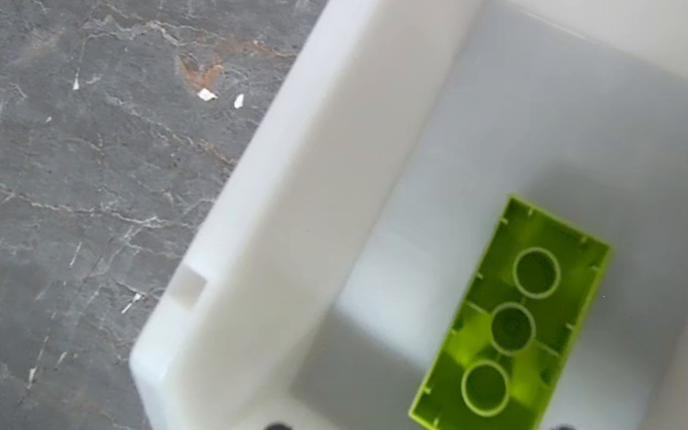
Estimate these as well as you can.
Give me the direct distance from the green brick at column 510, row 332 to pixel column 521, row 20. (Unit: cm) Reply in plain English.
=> Estimated: 9.9 cm.
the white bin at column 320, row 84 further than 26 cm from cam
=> No.
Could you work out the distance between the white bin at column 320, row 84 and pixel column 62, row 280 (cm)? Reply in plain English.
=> Just about 15.2 cm.
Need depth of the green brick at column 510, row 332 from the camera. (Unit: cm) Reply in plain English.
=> 14.6 cm, roughly.
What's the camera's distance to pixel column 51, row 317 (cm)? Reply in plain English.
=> 21.9 cm from the camera.
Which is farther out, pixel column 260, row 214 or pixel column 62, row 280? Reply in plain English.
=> Pixel column 62, row 280.
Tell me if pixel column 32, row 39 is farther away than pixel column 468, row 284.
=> Yes.
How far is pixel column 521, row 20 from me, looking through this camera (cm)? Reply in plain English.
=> Depth: 17.3 cm.
